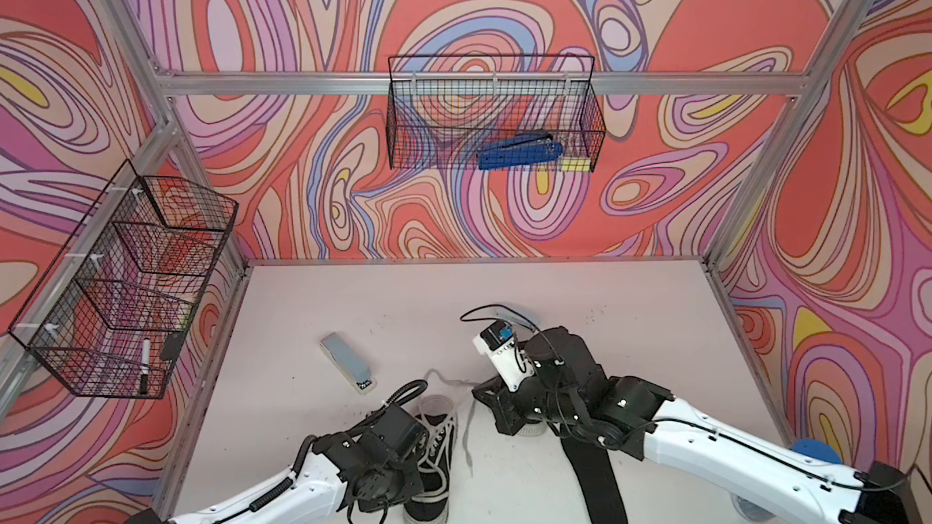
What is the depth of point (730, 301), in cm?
120.8
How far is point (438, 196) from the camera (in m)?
1.13
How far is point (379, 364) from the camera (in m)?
1.03
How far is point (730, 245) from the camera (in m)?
1.20
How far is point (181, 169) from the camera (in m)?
1.02
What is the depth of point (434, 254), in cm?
125.3
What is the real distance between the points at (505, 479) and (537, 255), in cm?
58.8
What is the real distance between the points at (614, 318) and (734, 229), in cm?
37.4
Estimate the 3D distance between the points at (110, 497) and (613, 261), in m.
1.15
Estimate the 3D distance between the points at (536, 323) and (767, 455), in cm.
61.8
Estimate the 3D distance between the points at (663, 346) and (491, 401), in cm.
57.8
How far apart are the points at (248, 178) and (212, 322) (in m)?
0.34
